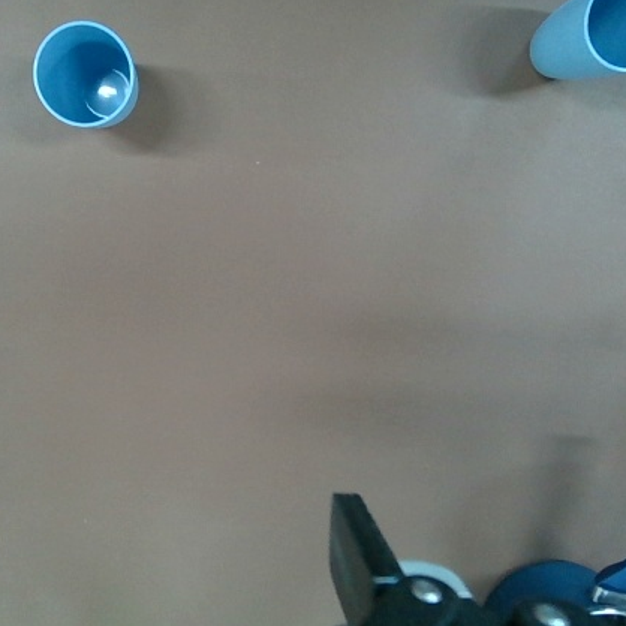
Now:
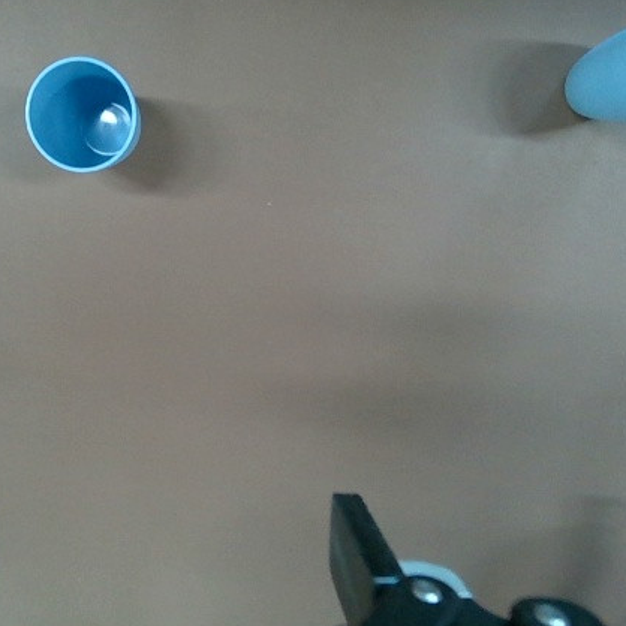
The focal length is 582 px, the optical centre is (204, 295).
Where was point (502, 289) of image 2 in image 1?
[475, 240]
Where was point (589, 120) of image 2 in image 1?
[552, 80]
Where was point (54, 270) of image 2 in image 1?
[59, 226]
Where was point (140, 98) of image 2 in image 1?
[137, 64]
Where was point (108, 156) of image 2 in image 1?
[109, 115]
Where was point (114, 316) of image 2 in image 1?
[115, 269]
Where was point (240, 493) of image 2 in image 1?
[235, 436]
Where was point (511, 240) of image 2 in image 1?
[482, 193]
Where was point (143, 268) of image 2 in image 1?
[141, 224]
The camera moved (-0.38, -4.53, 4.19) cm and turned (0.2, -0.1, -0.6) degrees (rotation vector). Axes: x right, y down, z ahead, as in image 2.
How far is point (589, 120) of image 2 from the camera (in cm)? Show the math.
In image 1: (552, 80)
Lens distortion: small
Without the rotation = (552, 80) rotated by (-0.2, 0.1, 0.6) degrees = (555, 86)
Shift in x = 555 - 589 = -34 px
Pixels from centre = 555 - 204 = 351 px
Depth = (focal length × move right - pixels from centre × move ahead) / shift = (582 × (-0.38) - 351 × 4.19) / (-34) = (-221.16 - 1470.69) / (-34) = -1691.85 / (-34) = 49.8 cm
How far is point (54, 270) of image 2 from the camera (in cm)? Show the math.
In image 1: (59, 226)
Lens distortion: small
Without the rotation = (59, 226) rotated by (-0.2, 0.1, 0.6) degrees = (61, 227)
Shift in y = 227 - 270 = -43 px
Pixels from centre = 227 - 295 = -68 px
Depth = (focal length × move down - pixels from centre × move ahead) / shift = (582 × (-4.53) - (-68) × 4.19) / (-43) = (-2636.46 - (-284.92)) / (-43) = -2351.54 / (-43) = 54.7 cm
